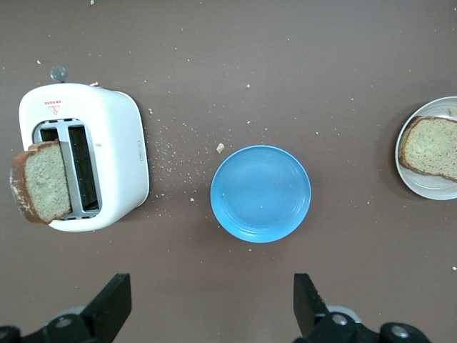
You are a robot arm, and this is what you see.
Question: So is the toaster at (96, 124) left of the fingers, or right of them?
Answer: left

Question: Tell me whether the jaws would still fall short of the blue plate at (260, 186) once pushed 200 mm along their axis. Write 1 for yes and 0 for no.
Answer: 1

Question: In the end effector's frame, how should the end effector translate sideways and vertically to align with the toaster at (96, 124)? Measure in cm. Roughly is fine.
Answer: 18 cm to the left, 11 cm up

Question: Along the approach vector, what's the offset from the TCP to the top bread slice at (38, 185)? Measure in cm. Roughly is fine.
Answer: 20 cm

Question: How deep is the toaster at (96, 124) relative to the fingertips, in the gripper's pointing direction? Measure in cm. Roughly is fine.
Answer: 24 cm

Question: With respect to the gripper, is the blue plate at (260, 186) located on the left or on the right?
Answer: right

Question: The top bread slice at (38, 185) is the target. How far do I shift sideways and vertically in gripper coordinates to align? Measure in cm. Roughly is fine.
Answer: 24 cm to the left, 3 cm up

